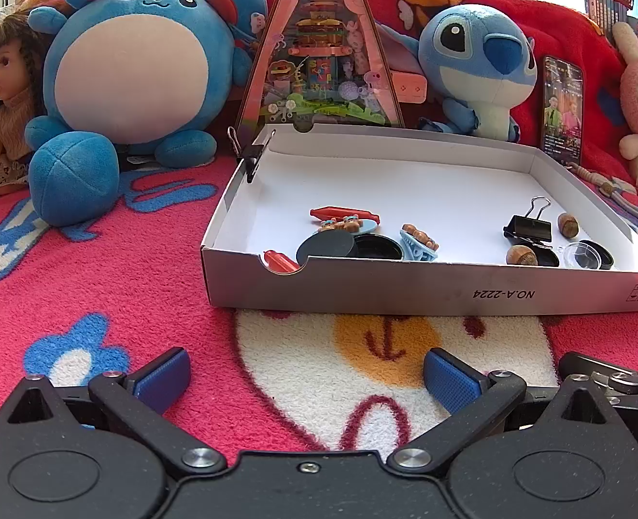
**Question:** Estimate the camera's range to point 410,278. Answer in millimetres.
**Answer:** 158 mm

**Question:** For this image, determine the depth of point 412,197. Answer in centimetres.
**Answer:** 28.0 cm

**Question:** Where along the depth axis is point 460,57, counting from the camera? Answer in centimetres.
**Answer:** 30.3 cm

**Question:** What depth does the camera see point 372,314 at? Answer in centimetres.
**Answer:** 17.4 cm

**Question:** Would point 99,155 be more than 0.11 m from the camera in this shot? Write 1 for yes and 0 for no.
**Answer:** 1

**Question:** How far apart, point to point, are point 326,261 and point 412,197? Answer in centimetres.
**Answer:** 15.4 cm

